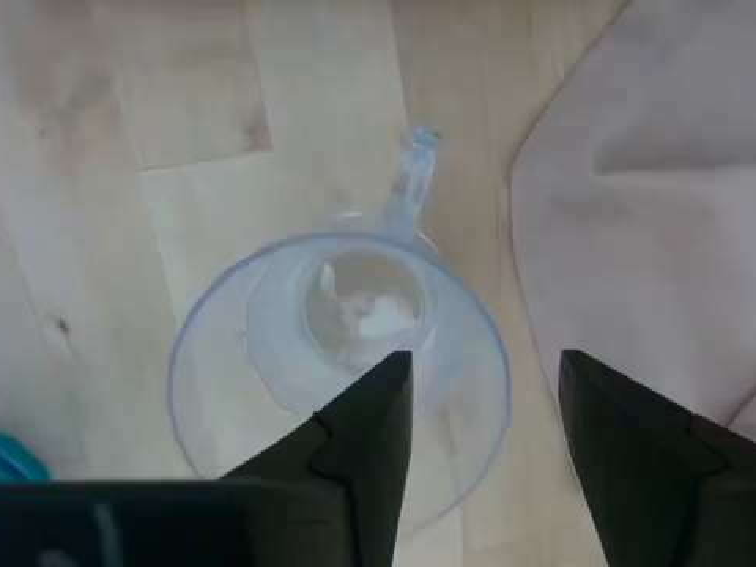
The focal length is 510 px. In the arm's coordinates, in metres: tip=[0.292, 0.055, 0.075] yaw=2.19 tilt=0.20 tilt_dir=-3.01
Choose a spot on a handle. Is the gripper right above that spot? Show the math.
Handle: at (403, 207)
Where the gripper would land: (449, 301)
Offset right in the image: about -0.017 m
Offset up in the image: about 0.035 m
Image right, in the arm's axes = (cos(yaw), sin(yaw)) = (cos(2.19), sin(2.19)) = (-0.580, 0.814)
Image up, in the arm's axes = (-sin(yaw), cos(yaw)) = (-0.814, -0.580)
Move = offset right * image right + offset up * image up = -0.017 * (-0.580, 0.814) + 0.035 * (-0.814, -0.580) = (-0.019, -0.034) m
New position = tip + move = (0.292, 0.055) + (-0.019, -0.034) = (0.273, 0.021) m
Length of the move = sqrt((-0.019)^2 + (-0.034)^2) = 0.039 m
Lined up (within 0.02 m)? 0.039 >= 0.02, so no
